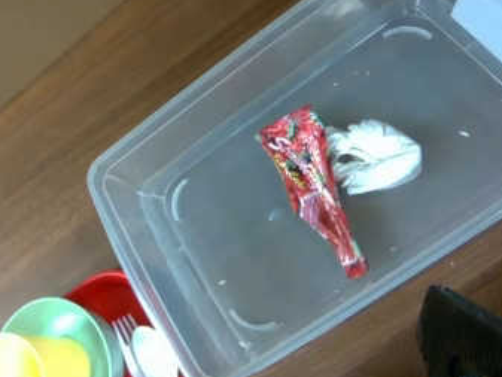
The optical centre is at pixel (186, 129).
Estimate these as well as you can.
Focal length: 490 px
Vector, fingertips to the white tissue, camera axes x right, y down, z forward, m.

(0.148, -0.016, 0.274)

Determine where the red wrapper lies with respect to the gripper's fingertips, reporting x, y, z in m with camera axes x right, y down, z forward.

(0.098, 0.008, 0.278)

